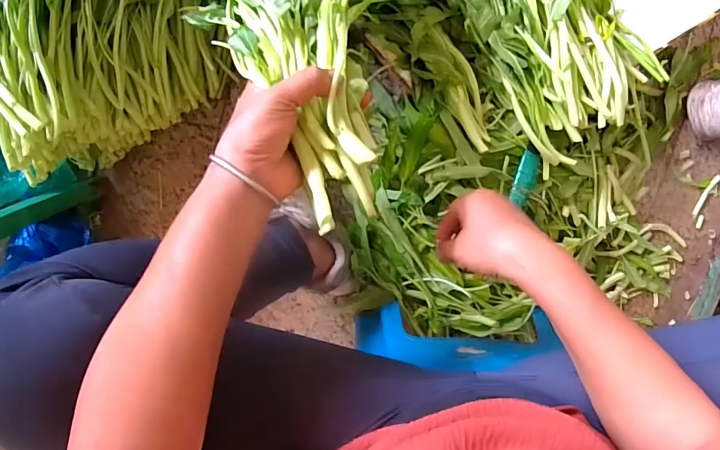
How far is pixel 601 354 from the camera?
28.7 centimetres

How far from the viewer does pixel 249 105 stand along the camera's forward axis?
0.31 meters

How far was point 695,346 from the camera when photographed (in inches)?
11.49

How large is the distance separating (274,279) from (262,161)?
20.3 cm

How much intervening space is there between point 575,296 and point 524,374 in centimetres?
10.7

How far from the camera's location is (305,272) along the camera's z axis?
0.51m

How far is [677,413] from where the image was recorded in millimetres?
245

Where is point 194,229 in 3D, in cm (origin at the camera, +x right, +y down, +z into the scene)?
(-10.0, -0.1, 27.3)

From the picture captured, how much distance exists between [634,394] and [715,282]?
1.464ft

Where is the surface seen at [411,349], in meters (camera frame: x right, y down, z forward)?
(0.054, 0.132, 0.492)

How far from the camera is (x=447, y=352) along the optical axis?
1.595 ft

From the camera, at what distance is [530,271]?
0.33 meters

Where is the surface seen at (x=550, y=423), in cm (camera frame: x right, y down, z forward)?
(11.4, 11.9, 25.2)

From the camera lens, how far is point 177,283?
0.831ft

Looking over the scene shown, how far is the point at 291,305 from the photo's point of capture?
649 mm
